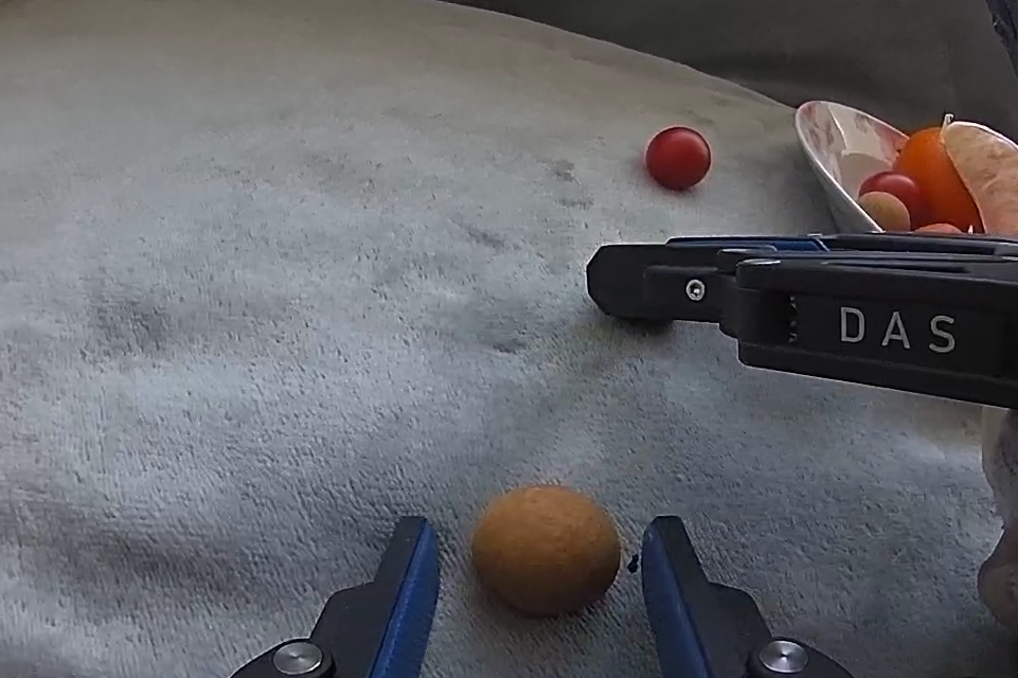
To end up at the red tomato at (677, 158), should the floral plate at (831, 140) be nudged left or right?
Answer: left
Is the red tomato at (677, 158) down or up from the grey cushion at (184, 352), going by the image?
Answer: up
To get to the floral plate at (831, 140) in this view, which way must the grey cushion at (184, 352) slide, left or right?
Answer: right
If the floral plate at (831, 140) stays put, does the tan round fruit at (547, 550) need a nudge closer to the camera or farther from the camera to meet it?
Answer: farther
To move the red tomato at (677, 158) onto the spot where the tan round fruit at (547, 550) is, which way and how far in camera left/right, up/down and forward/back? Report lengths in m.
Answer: left 0.050; down 0.111; back 0.123
